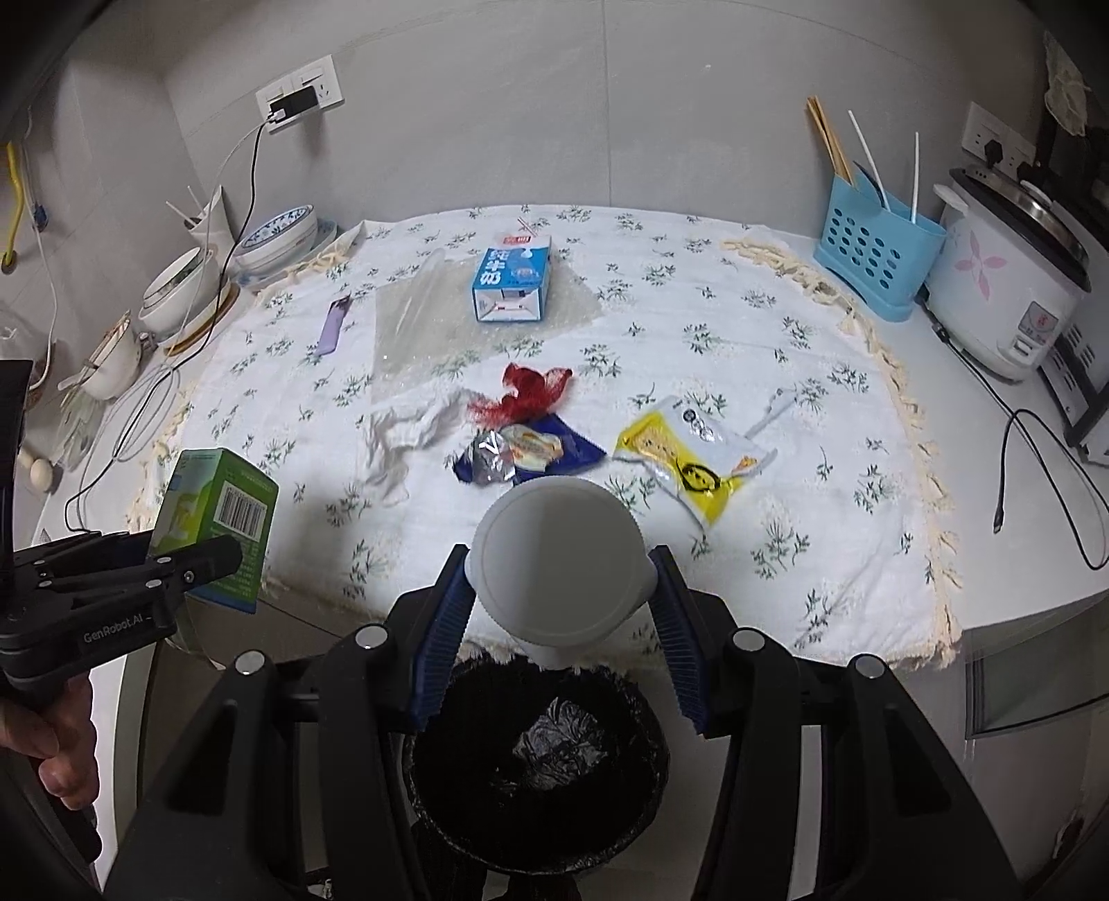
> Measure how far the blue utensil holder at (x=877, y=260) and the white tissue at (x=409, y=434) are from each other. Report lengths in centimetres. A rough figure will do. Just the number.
53
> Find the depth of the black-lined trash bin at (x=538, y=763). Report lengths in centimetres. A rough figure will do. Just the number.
50
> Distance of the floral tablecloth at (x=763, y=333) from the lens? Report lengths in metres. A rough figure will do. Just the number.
0.37
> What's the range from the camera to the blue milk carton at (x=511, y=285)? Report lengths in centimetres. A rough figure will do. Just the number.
36
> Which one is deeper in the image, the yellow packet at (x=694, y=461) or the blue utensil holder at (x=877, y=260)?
blue utensil holder
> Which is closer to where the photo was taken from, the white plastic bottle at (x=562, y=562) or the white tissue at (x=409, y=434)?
white plastic bottle
